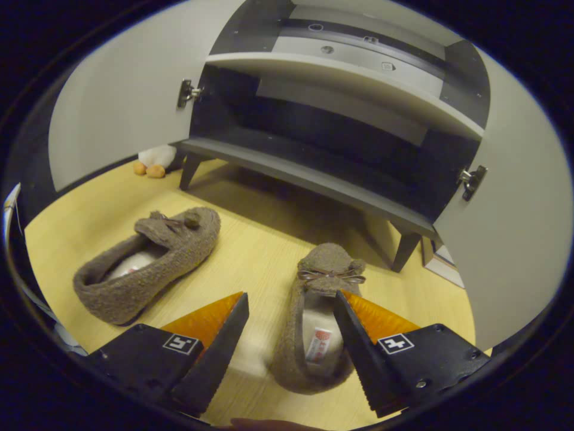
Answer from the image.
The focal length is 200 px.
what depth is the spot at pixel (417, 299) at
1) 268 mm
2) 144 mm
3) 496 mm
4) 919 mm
1
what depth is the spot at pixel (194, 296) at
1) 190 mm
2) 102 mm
1
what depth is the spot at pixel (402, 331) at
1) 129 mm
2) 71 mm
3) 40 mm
2
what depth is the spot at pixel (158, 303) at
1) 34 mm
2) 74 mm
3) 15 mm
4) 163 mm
4
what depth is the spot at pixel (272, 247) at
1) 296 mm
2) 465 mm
1
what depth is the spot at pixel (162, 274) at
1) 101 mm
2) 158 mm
2
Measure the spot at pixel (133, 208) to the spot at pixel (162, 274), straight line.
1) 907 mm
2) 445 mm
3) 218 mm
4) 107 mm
3
